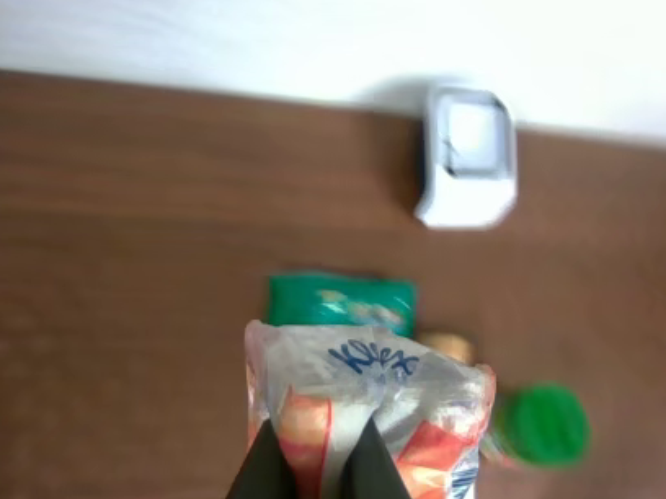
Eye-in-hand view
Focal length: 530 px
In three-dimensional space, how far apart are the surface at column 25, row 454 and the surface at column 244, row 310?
Approximately 20.8 cm.
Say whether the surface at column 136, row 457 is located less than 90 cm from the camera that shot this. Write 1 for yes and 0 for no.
1
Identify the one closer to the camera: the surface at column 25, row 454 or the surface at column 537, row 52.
the surface at column 25, row 454
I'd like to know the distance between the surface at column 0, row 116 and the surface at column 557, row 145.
Around 61.6 cm, point to point.
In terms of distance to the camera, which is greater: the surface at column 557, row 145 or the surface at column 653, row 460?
That's the surface at column 557, row 145.
